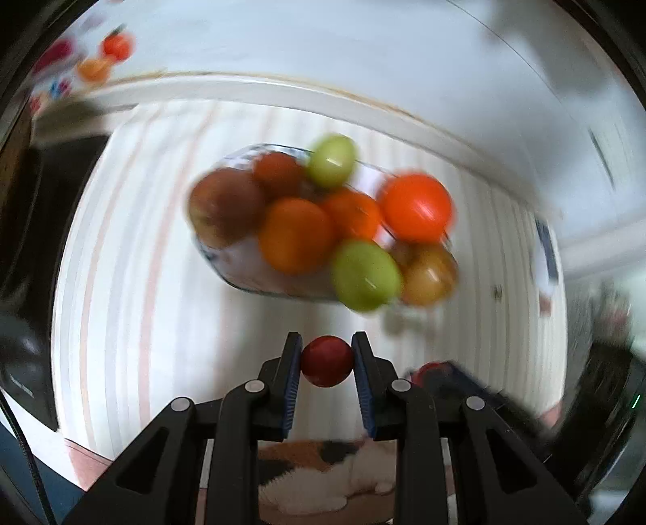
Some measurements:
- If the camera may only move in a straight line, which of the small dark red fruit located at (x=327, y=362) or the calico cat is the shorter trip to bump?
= the small dark red fruit
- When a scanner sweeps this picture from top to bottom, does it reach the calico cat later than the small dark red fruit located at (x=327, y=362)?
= yes
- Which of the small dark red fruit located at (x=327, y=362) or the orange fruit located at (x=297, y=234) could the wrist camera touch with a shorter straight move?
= the small dark red fruit
